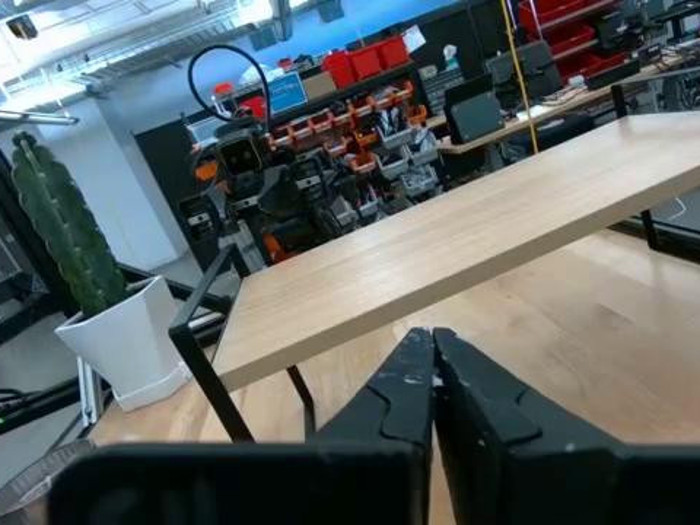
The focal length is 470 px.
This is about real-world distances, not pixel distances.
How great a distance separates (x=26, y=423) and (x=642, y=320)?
94.6 cm

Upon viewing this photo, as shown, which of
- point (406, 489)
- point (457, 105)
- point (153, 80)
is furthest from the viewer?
point (153, 80)

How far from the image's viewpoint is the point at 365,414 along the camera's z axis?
65 millimetres

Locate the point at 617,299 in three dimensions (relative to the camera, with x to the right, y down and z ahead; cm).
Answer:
(25.3, 3.5, 42.8)

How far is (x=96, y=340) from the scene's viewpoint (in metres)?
0.62

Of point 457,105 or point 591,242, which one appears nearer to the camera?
point 591,242

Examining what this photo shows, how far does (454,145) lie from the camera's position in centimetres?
261.4

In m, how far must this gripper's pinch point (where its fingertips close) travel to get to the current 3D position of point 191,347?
0.18

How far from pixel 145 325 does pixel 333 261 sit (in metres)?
0.38

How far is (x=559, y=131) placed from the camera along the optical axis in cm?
292.9

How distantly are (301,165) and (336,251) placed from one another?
0.24m

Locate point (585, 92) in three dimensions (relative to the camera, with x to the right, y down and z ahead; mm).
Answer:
(1409, -1017, 2725)

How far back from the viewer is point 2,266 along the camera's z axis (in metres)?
4.43

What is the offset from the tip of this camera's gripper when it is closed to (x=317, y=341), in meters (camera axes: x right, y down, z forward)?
(-0.035, 0.024, 0.150)

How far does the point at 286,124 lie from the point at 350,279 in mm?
2301

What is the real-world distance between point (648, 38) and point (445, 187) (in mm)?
2012

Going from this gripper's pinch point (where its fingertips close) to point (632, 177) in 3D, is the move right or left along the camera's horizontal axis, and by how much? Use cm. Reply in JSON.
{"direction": "right", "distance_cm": 15.9}

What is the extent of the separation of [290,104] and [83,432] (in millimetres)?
2012

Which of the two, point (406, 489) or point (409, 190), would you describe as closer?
point (406, 489)

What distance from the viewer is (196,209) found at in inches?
24.78

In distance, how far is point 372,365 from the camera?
0.50 m

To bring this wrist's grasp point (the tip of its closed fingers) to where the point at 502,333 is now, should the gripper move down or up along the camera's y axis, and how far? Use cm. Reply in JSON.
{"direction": "down", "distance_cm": 5.0}

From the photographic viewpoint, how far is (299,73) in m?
2.38

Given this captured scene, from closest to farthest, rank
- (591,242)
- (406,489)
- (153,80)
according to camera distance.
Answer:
1. (406,489)
2. (591,242)
3. (153,80)

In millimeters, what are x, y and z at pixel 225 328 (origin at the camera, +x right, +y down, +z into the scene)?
(-84, 45, 325)

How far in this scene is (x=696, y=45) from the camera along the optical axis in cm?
263.2

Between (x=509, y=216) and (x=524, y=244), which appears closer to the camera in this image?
(x=524, y=244)
